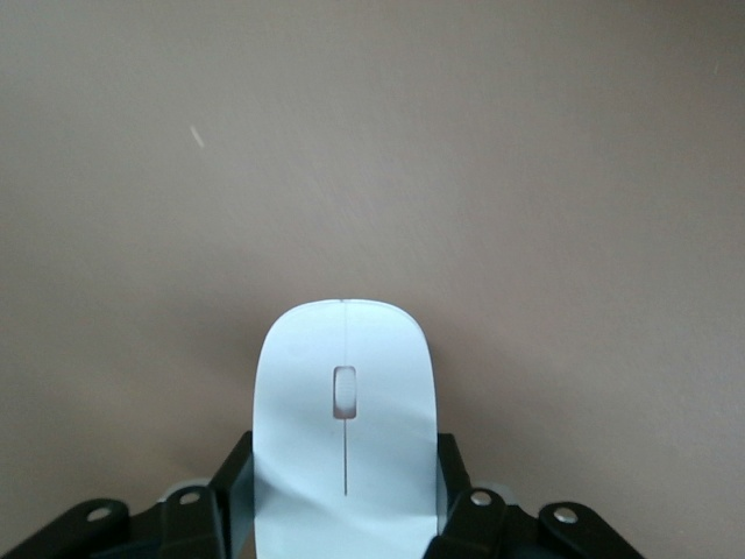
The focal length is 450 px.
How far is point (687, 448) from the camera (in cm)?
22.9
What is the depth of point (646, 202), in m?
0.22
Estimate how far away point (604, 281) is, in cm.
22.4
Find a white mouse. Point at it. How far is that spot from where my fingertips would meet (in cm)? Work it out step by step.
Where the fingertips would meet: at (347, 455), depth: about 16.4 cm
White mouse: at (345, 416), depth: about 14.0 cm
Ahead = object depth - fingertip depth = 14.0 - 16.4 = -2.4 cm
Right of the fingertips: about 0.1 cm
Down from the fingertips: about -2.2 cm
Straight-line distance = sqrt(ahead^2 + right^2 + down^2) = sqrt((-2.4)^2 + 0.1^2 + (-2.2)^2) = 3.3 cm
